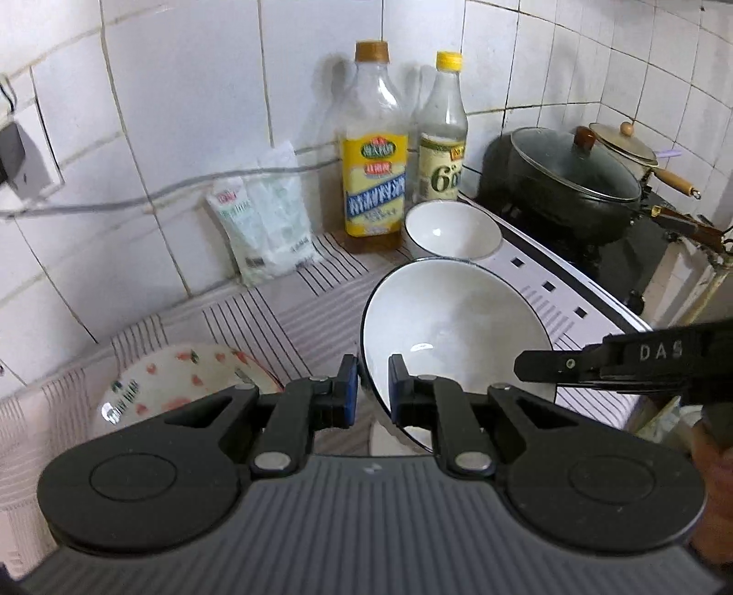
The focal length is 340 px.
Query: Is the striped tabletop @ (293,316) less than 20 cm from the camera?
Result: No.
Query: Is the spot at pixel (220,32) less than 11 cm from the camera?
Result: No.
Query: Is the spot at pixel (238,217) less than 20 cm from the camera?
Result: No.
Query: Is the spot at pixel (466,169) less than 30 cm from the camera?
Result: No.
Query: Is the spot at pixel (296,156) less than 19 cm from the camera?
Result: No.
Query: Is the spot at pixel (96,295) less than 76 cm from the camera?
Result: Yes.
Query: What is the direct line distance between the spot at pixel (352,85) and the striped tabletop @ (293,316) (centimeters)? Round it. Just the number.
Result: 27
